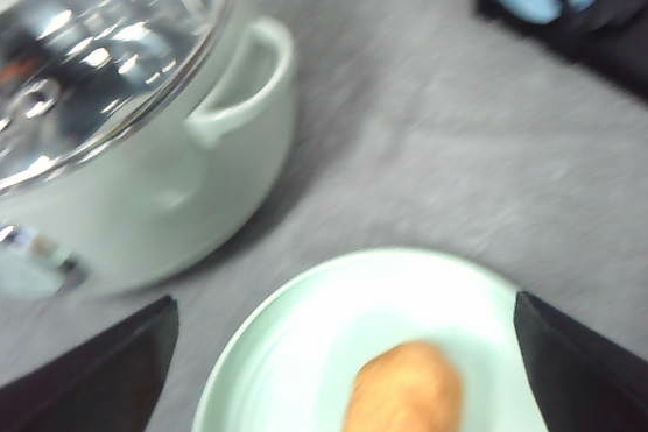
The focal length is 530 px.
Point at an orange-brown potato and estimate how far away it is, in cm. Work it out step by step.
Pixel: (402, 418)
Edge pixels: (350, 404), (460, 404)
Size in the image = 460 − 350 = 110 px
Real size ≈ 5.1 cm
Depth = focal length × real size / size in the image = 530 × 5.1 / 110 = 24.6 cm
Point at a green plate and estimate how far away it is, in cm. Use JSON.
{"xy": [273, 404], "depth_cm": 29.2}
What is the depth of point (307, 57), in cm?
43.7
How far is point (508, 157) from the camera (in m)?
0.353
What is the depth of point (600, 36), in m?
0.379
